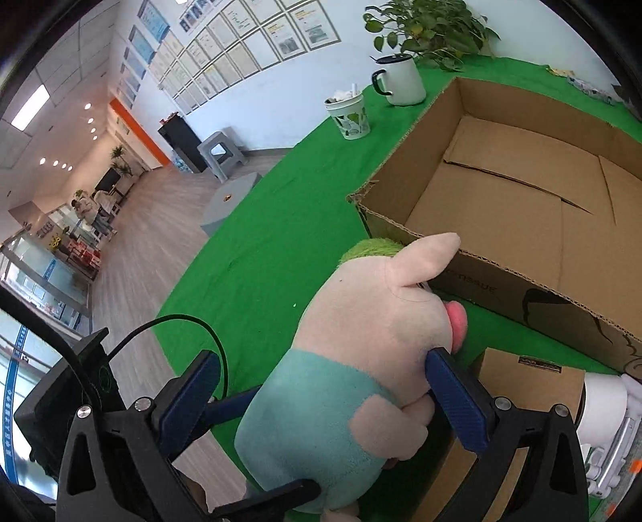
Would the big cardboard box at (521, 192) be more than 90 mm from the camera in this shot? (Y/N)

Y.

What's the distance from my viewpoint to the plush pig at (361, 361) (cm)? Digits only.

10.6

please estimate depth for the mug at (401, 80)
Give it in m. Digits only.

0.354

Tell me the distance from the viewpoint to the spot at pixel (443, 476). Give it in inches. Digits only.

3.6

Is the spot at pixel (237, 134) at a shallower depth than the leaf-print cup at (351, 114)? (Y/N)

N.

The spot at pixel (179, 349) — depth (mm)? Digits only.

280

